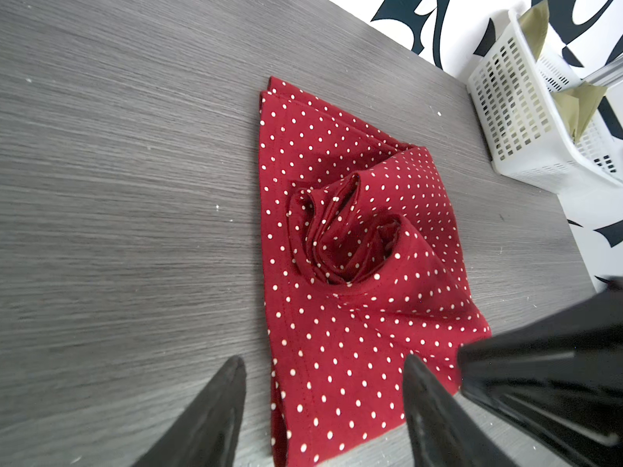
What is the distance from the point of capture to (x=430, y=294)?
0.207 metres

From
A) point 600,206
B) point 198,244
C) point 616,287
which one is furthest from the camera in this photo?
point 600,206

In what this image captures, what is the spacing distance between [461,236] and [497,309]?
0.093 meters

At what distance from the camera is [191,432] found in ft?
0.209

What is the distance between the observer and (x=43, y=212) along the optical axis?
0.458 feet

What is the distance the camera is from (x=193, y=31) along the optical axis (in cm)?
21.7

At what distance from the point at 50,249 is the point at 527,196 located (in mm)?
639

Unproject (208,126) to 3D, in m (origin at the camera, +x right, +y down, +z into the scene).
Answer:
(-0.078, -0.077, 0.199)

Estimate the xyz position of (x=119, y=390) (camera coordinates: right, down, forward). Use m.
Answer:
(-0.095, 0.073, 0.136)

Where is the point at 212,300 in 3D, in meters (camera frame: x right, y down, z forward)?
(-0.062, 0.039, 0.167)

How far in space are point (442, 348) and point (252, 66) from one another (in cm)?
28.0

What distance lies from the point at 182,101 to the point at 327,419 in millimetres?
229

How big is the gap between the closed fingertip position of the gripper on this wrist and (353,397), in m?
0.101

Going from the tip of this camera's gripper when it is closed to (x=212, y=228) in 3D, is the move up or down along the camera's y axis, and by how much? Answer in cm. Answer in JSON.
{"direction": "up", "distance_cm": 5.1}

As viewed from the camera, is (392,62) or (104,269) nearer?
(104,269)

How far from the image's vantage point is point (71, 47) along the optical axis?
168 millimetres

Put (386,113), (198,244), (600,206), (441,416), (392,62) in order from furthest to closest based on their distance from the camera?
(600,206) → (392,62) → (386,113) → (198,244) → (441,416)

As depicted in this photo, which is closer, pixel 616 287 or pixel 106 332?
pixel 616 287

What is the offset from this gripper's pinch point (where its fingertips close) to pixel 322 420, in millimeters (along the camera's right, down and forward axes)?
(5, 60, 70)

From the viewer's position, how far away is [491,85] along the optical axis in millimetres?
425

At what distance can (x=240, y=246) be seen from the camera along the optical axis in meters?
0.185

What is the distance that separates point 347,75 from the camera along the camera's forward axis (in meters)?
0.305

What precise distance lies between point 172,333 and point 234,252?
5.7 centimetres

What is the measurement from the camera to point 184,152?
0.605 ft

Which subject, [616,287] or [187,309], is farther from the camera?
[187,309]

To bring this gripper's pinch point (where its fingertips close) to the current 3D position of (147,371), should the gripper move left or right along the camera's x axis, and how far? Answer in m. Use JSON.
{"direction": "left", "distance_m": 0.088}

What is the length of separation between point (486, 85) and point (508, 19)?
0.343 ft
